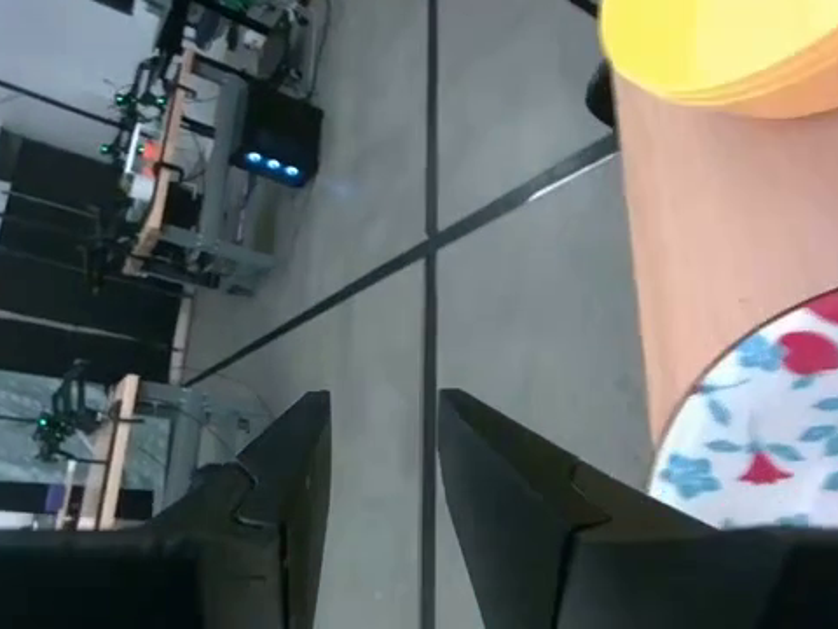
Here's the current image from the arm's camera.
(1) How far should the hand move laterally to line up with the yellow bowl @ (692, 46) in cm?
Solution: 11.2 cm to the right
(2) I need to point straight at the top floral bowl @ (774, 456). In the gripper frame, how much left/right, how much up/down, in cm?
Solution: 9.9 cm to the right, 2.4 cm down
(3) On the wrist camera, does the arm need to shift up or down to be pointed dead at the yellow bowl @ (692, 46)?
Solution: Up
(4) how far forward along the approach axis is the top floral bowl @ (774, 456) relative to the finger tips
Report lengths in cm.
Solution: 2.3 cm
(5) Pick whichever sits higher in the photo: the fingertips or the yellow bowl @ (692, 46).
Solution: The yellow bowl @ (692, 46)
